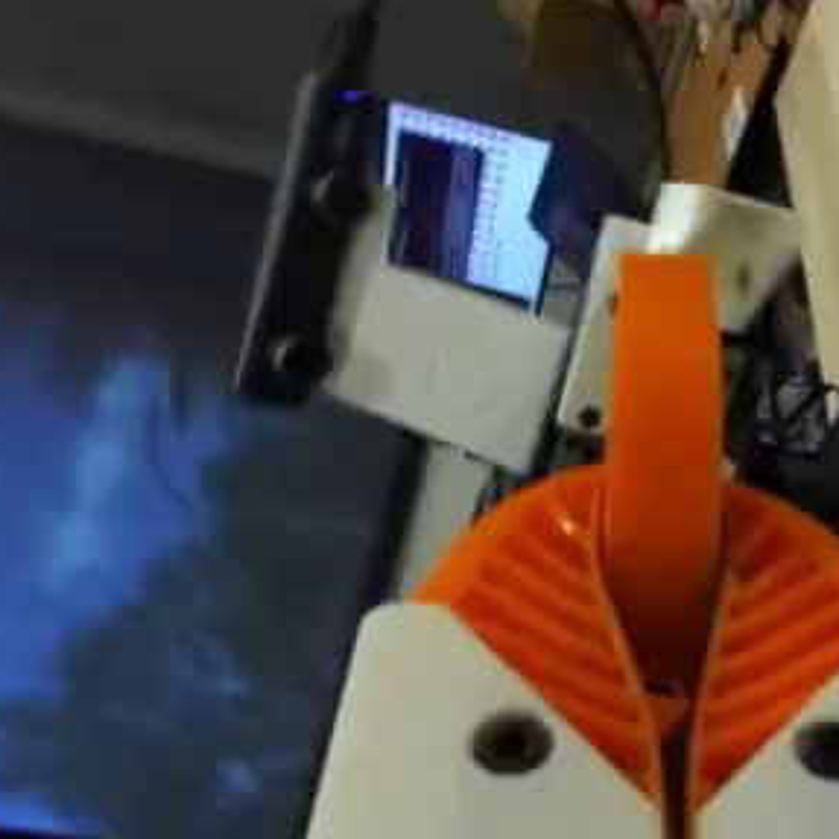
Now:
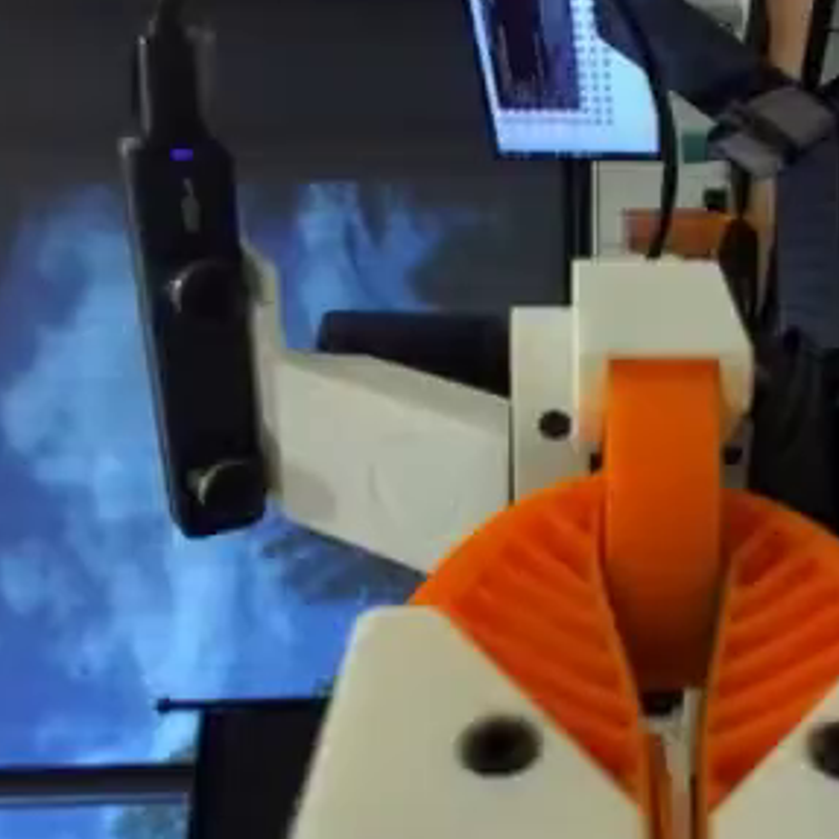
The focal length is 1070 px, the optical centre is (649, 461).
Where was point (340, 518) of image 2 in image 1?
[393, 397]
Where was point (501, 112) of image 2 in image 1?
hidden
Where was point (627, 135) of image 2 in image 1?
hidden
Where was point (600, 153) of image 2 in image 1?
hidden
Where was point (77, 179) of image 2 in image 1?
out of view
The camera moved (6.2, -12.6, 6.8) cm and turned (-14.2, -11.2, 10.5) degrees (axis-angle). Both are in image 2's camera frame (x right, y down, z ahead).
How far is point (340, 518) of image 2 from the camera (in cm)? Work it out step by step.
Match in image 1: (393, 397)
Lens distortion: small
Without the rotation = (393, 397) rotated by (14.2, 11.2, -10.5) degrees = (569, 158)
Shift in y = 158 − 518 = -360 px
Pixels from centre = 158 − 461 = -303 px
Depth = (focal length × move down − pixels from centre × move ahead) ÷ shift = (1070 × (-12.6) − (-303) × 6.8) ÷ (-360) = (-13482 − (-2060.4)) ÷ (-360) = -11421.6 ÷ (-360) = 31.7 cm
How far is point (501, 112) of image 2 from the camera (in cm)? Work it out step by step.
Match in image 1: hidden, so can't triangulate
Estimated depth ≈ 212.9 cm
